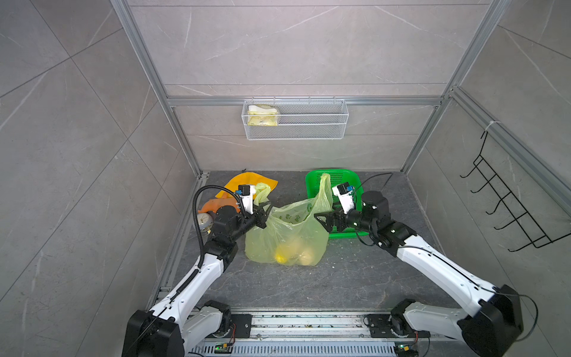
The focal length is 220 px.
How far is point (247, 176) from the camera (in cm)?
118.3
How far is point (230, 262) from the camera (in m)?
0.604
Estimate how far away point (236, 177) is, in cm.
117.8
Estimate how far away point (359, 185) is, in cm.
105.9
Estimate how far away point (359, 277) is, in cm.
86.2
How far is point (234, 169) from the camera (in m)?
1.262
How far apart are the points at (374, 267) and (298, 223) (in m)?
0.418
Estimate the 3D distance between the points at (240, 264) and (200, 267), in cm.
38.6
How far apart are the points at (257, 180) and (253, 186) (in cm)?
51.3
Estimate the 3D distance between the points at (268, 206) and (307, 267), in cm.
32.8
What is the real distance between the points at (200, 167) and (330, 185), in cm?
84.0
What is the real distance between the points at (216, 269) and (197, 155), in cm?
82.0
